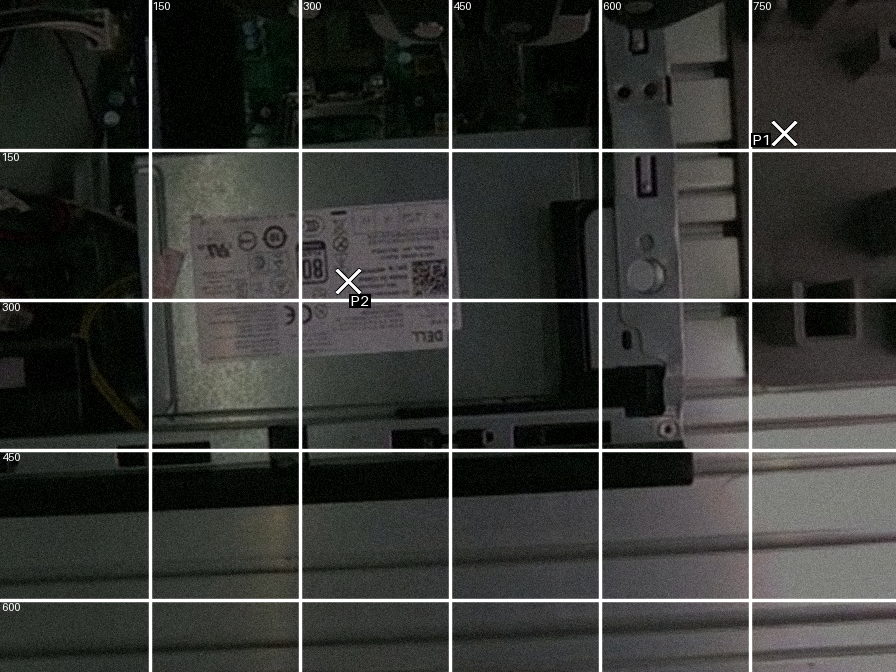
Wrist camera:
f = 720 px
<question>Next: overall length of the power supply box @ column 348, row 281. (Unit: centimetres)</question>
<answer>11.3 cm.</answer>
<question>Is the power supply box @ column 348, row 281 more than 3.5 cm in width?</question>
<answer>Yes.</answer>
